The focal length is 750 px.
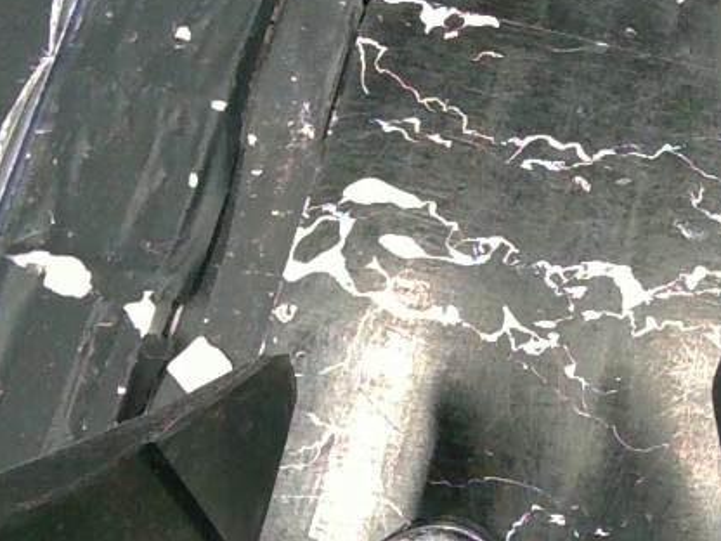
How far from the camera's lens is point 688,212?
221 millimetres

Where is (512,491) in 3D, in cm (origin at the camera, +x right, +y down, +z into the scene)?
(4.6, 6.7, 22.2)

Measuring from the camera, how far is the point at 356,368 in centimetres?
24.0

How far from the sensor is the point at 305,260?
0.250 metres

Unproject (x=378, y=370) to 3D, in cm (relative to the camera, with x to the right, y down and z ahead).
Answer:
(0.7, 3.1, 23.8)

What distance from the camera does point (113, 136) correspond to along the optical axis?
276 millimetres

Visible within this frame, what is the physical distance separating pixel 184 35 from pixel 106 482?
216mm

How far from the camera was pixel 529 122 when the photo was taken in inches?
9.40

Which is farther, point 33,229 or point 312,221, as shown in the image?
point 33,229

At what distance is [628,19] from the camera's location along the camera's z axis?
23.6 centimetres

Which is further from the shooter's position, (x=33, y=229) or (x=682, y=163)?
(x=33, y=229)

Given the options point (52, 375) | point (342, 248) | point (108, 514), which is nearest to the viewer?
point (108, 514)

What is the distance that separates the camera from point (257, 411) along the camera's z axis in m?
0.136

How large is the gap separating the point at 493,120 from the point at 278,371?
129 mm

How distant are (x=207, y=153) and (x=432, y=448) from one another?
12.5cm

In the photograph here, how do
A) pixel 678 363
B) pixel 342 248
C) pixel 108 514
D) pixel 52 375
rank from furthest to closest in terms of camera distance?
pixel 52 375
pixel 342 248
pixel 678 363
pixel 108 514

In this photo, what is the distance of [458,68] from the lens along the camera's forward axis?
24.8cm

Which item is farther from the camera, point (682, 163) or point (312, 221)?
point (312, 221)

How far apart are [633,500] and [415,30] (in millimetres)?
167

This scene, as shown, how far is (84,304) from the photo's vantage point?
0.269 metres

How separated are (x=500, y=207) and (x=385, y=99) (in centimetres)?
5.3

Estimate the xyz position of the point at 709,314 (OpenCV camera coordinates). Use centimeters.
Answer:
(10.7, 1.4, 21.5)
